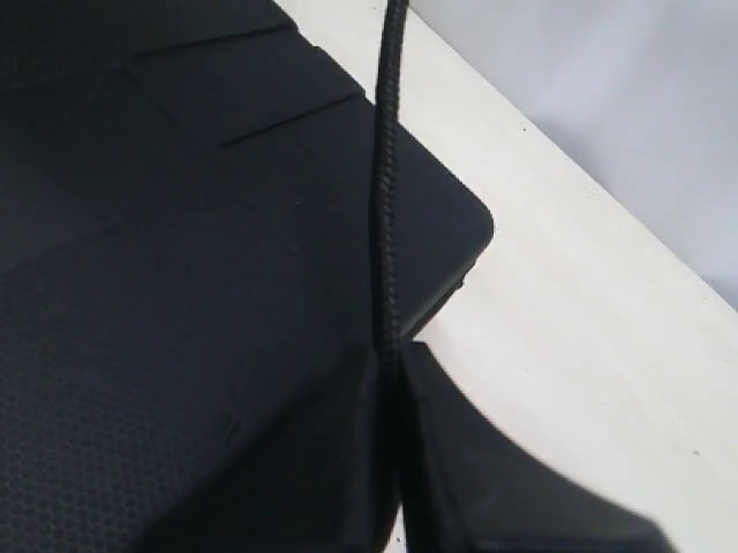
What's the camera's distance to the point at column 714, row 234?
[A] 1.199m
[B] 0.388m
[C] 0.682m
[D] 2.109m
B
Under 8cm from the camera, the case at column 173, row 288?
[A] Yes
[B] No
B
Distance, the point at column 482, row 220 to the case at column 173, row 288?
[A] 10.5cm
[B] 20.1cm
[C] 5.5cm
A
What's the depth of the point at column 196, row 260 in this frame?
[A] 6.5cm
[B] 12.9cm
B
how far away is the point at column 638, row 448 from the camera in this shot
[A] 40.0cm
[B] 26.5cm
B
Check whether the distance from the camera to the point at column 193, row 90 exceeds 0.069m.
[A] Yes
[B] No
A
